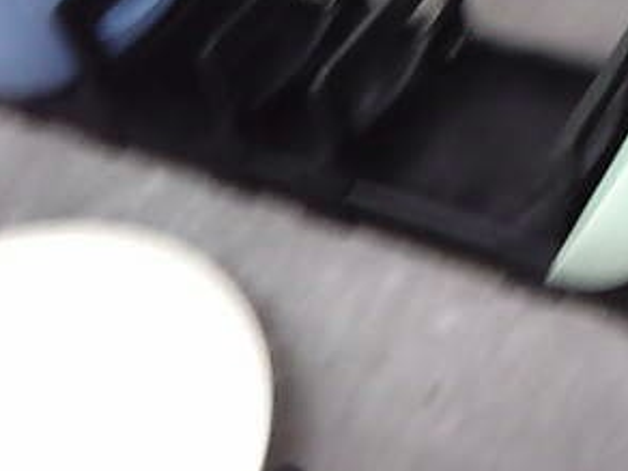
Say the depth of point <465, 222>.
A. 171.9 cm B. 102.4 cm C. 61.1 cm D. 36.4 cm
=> D.
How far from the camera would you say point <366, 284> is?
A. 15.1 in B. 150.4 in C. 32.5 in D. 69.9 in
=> A.
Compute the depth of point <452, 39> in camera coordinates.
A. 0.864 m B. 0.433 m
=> B.
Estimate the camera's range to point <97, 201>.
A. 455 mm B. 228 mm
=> A.
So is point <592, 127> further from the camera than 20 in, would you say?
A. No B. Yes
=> A.
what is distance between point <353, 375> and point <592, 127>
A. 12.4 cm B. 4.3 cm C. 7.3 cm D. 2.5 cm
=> A.
